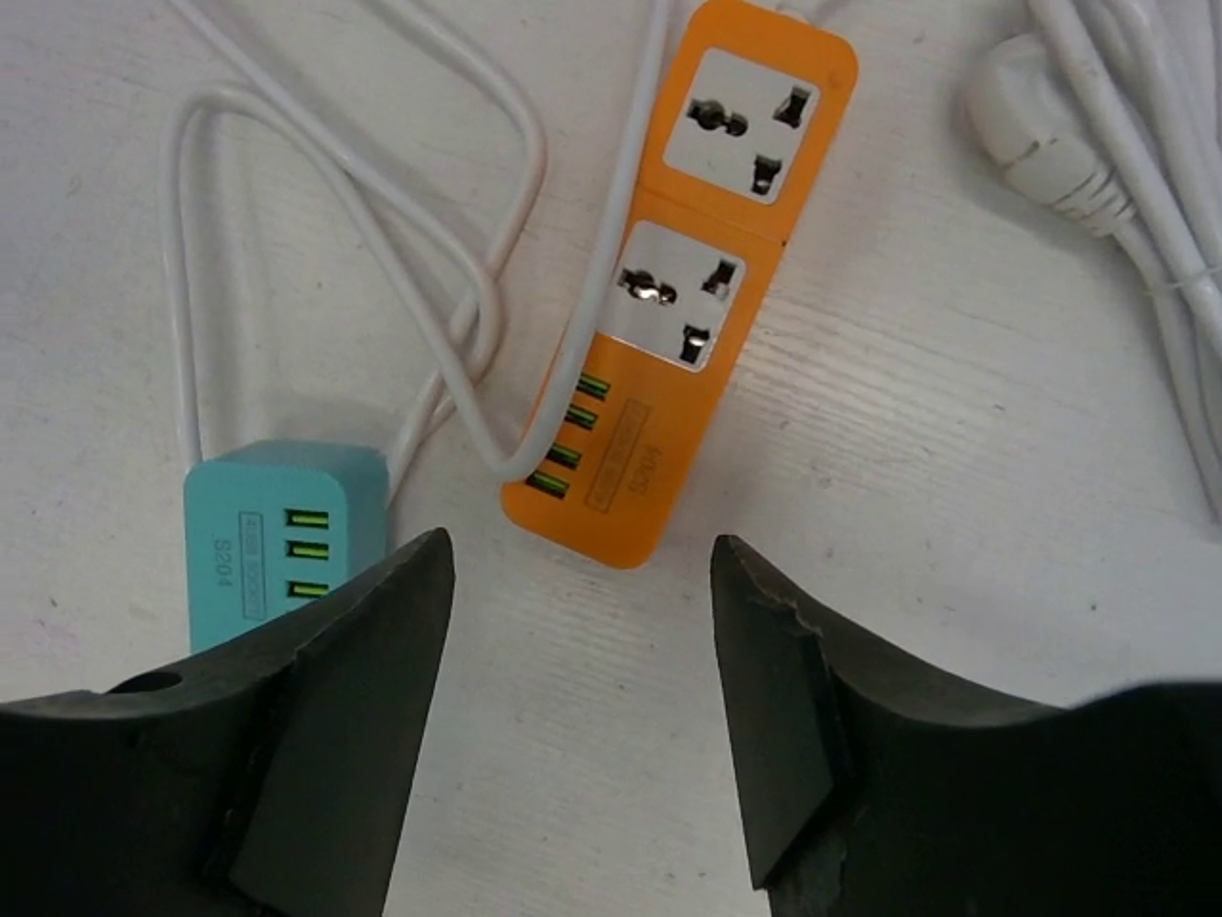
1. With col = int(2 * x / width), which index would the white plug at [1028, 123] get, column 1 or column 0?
column 1
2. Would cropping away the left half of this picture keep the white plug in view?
yes
